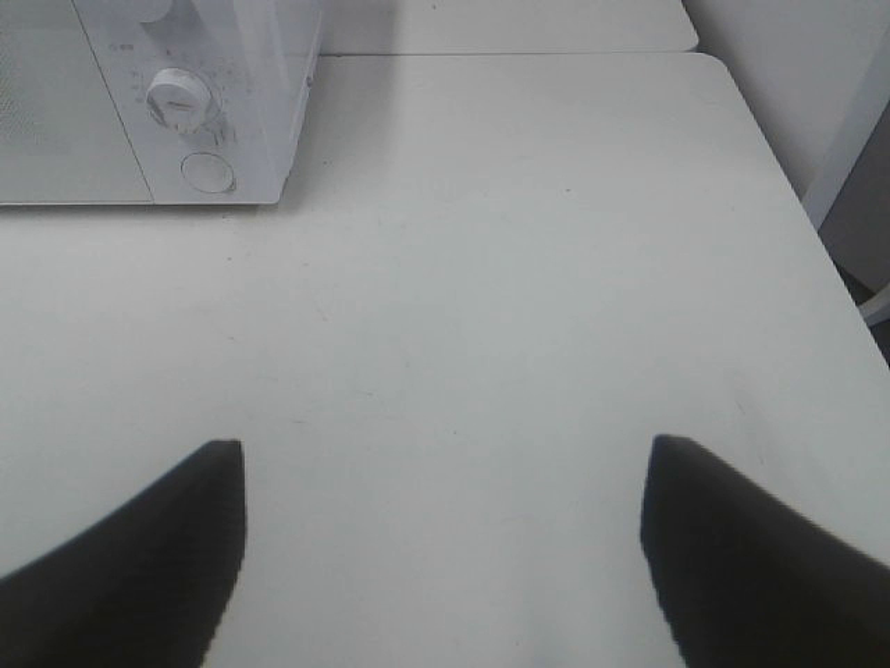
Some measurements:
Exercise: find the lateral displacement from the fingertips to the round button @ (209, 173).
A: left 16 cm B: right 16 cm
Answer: A
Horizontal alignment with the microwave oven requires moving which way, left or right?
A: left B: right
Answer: A
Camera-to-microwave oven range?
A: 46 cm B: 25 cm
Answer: A
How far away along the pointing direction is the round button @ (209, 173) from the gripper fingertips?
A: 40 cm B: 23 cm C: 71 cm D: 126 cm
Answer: A
